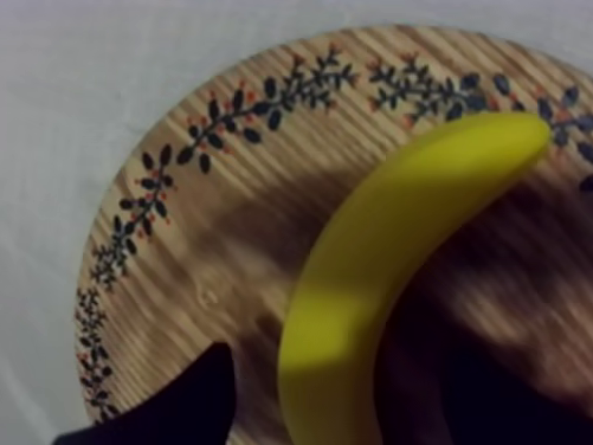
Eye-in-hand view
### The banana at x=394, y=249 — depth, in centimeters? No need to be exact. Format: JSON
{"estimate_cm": 14}

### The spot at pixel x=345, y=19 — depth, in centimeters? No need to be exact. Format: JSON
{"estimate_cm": 17}

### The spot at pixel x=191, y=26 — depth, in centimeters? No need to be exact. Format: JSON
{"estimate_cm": 20}

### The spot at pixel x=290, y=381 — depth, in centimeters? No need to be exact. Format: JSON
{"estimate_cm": 16}

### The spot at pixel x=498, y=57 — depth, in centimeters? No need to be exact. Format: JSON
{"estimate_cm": 14}

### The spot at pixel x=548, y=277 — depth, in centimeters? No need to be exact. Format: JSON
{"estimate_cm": 15}

